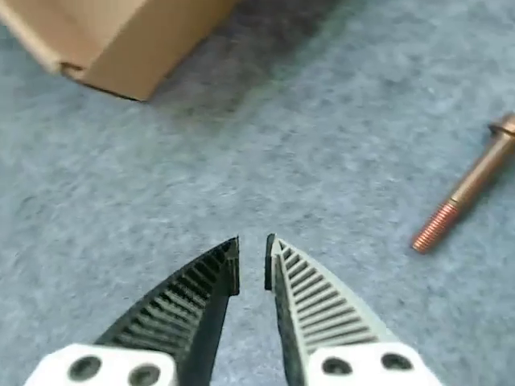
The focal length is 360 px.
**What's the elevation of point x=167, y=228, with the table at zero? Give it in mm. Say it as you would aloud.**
Zero millimetres

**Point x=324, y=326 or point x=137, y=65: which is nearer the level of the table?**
Point x=137, y=65

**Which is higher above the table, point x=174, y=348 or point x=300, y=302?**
Point x=174, y=348

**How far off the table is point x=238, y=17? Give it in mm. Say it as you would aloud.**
Zero millimetres

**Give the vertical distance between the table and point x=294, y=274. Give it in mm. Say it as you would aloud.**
Seventy-eight millimetres

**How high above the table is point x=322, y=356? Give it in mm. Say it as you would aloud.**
One hundred ten millimetres

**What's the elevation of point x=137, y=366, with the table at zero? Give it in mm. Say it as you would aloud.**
One hundred twenty-three millimetres

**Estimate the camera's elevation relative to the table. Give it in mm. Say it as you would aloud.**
One hundred eighty-six millimetres

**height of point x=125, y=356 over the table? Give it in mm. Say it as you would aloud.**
One hundred twenty-two millimetres

